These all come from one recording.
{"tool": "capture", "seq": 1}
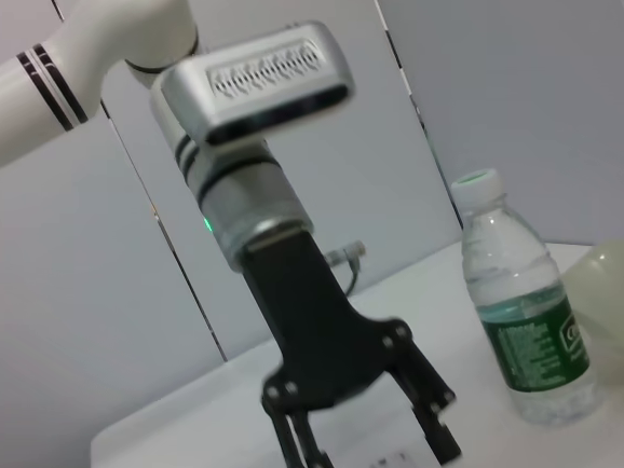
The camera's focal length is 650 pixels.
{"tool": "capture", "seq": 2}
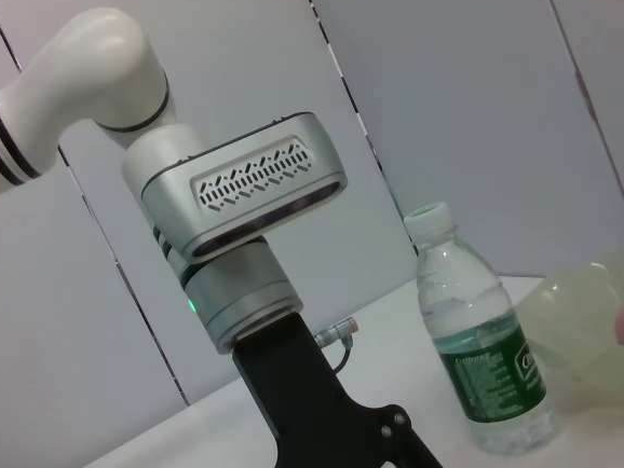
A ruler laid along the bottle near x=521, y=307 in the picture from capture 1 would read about 18.0 cm.
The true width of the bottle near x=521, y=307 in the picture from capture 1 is 5.9 cm.
